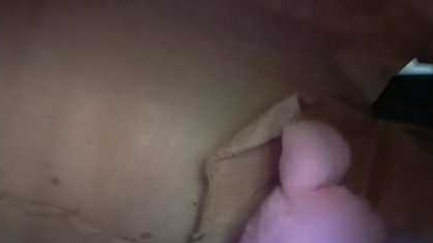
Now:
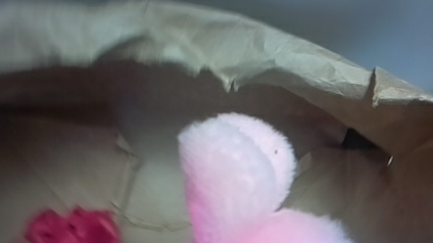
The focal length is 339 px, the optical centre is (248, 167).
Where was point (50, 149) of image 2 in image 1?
out of view
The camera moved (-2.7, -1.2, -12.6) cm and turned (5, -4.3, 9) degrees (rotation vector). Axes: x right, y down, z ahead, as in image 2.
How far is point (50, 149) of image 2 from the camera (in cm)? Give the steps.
Match in image 1: out of view, so can't triangulate
Depth ≈ 20.0 cm
